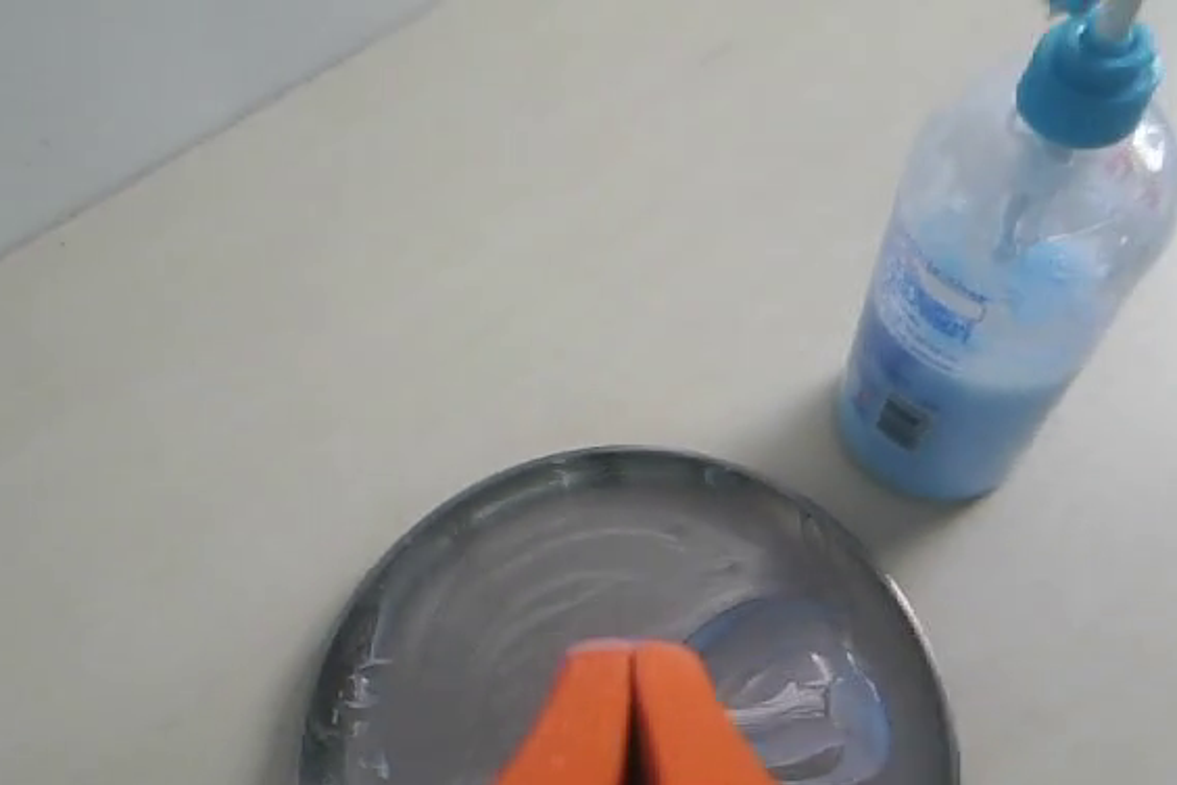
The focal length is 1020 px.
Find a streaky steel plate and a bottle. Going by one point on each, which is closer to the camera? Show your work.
Streaky steel plate: at (587, 543), depth: about 45.8 cm
Bottle: at (1042, 186), depth: about 30.6 cm
Depths: 30.6 < 45.8
Answer: bottle
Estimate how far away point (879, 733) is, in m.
0.416
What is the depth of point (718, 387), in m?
0.493
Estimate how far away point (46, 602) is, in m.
0.459
